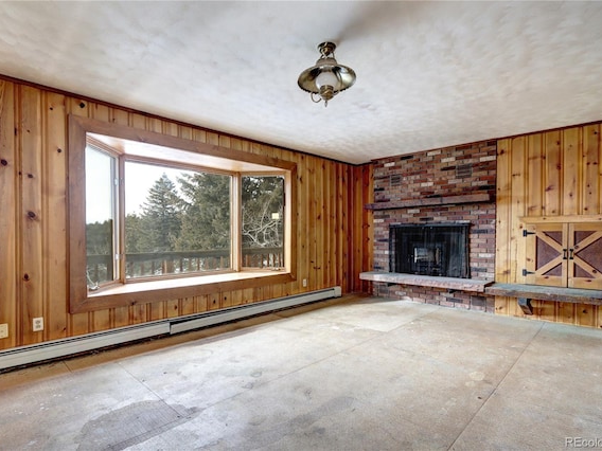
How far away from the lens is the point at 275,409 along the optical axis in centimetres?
209

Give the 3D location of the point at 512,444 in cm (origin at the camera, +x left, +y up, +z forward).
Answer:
(-116, -120, 178)

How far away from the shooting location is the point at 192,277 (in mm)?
4307

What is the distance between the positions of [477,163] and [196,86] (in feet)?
13.3

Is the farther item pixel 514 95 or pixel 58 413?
pixel 514 95

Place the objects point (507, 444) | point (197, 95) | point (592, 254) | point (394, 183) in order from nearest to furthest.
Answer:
1. point (507, 444)
2. point (197, 95)
3. point (592, 254)
4. point (394, 183)

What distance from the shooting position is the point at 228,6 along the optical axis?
1.85 m

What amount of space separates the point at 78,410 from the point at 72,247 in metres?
1.49

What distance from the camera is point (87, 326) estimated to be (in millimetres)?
3032

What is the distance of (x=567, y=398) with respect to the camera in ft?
7.41

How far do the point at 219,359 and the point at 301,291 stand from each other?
2.39 m

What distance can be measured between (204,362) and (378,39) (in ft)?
9.54

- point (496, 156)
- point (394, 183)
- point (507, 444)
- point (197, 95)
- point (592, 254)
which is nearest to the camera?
point (507, 444)

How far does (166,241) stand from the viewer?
4.18 m

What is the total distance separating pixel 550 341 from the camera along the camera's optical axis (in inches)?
135

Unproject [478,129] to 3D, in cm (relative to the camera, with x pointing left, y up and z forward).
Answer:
(-228, 123, 419)

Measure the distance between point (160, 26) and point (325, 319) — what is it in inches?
140

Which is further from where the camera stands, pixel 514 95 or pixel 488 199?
pixel 488 199

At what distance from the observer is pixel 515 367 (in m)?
2.75

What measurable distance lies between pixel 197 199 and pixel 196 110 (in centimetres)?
144

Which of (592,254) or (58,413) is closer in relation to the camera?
(58,413)

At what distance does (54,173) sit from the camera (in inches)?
113

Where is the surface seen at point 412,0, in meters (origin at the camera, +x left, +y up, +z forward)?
(-0.63, 1.27, 1.83)
